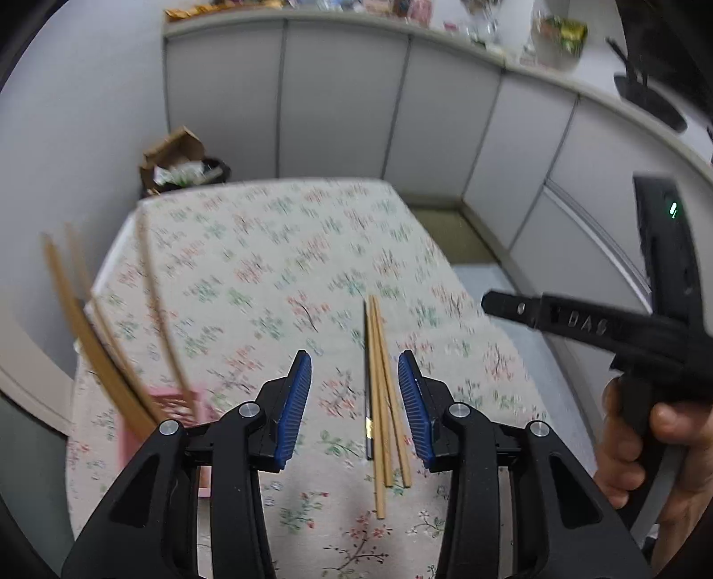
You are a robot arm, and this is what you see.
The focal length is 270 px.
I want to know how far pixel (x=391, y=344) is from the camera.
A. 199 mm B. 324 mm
B

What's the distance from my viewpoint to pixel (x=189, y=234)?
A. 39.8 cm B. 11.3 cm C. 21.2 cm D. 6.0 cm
A

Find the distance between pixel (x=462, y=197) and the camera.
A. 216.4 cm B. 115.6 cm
B

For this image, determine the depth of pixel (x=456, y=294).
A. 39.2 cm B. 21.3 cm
A

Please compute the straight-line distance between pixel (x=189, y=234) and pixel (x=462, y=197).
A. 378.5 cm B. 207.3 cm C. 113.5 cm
C

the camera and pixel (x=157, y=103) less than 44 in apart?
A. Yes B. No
A

